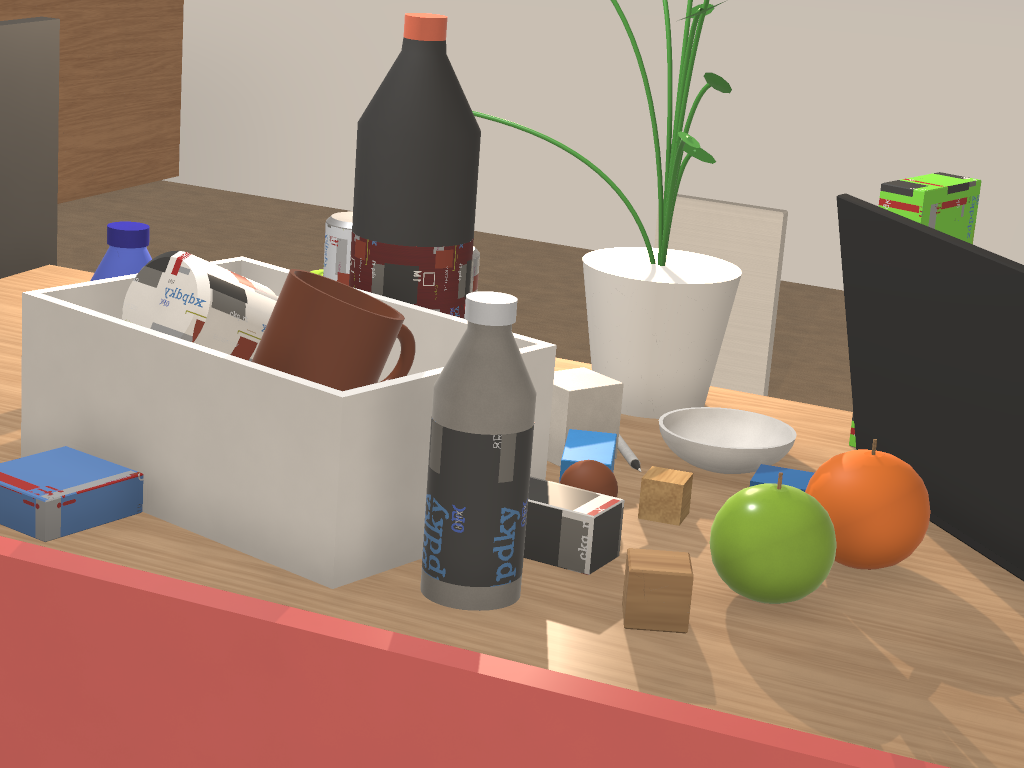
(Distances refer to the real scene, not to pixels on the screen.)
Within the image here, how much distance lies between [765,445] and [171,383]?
1.554 feet

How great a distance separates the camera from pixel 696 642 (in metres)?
1.191

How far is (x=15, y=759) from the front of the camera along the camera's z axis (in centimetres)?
100.0

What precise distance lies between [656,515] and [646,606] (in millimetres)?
193

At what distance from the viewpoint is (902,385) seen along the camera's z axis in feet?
4.649

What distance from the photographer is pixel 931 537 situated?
139.7 cm

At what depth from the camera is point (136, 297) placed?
1380mm

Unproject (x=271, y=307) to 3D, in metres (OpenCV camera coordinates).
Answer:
(-0.165, -0.052, 1.407)

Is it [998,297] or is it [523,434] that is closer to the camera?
[523,434]

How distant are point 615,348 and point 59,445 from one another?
0.453 meters

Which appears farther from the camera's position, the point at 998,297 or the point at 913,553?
the point at 913,553

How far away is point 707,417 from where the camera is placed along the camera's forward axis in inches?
61.26

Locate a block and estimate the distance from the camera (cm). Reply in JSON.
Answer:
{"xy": [657, 590], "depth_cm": 119.5}

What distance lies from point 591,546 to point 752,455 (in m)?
0.233

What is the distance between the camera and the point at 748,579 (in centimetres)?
123.0

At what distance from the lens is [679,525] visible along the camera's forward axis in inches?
54.42

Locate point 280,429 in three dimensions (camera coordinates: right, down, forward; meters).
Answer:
(-0.139, 0.027, 1.235)

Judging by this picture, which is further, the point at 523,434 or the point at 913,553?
the point at 913,553
